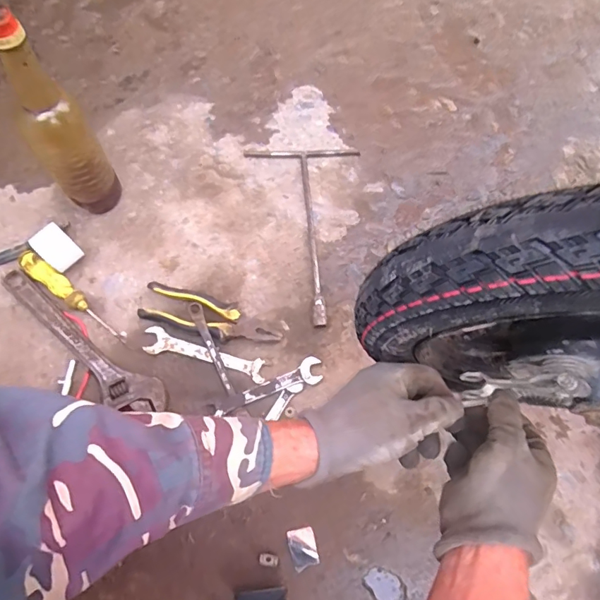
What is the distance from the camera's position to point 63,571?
0.968 feet

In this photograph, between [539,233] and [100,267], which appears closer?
[539,233]

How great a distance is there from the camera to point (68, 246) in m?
0.623

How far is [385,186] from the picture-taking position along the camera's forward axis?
2.345ft

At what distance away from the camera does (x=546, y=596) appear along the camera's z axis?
0.549 m

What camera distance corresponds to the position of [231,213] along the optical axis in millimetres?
693

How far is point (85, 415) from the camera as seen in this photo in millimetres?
300

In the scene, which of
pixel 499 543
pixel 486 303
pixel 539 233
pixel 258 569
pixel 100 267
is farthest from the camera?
pixel 100 267

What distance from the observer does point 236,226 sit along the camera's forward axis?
68.7 centimetres

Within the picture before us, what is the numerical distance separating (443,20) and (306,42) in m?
0.243

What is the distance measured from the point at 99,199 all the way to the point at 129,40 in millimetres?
315

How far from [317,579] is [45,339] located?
0.459 meters

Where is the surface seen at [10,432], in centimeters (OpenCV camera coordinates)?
(-17.8, 8.2, 28.7)

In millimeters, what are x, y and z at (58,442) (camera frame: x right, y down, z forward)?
(-149, 88, 287)

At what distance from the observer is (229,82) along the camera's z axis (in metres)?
0.760

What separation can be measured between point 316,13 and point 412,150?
11.75 inches

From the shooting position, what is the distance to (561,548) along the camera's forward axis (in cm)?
56.1

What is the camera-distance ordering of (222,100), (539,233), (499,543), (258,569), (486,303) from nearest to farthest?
(539,233) → (486,303) → (499,543) → (258,569) → (222,100)

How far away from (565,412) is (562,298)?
44.6 centimetres

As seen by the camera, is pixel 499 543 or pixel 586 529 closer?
pixel 499 543

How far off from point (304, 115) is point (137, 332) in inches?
16.63

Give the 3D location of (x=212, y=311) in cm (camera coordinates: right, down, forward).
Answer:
(-11.9, 1.6, 63.4)
